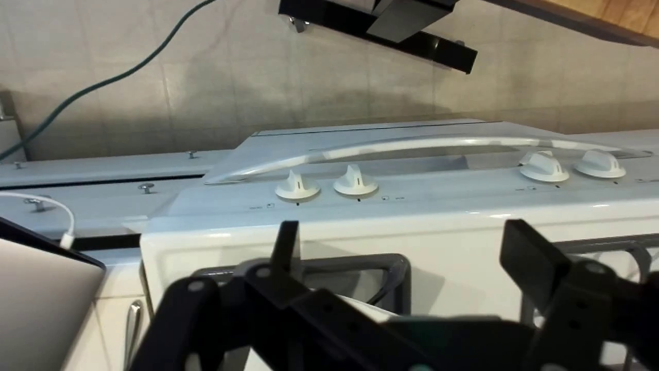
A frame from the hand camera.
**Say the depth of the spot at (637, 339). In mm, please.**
113 mm or so.

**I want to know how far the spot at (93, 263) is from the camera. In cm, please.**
43.9 cm, roughly.

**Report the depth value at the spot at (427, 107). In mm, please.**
I'd say 1372 mm.

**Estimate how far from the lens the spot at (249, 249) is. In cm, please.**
Depth: 43.4 cm.

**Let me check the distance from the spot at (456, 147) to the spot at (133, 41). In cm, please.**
Around 114.3 cm, point to point.

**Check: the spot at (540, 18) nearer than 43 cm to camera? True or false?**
false

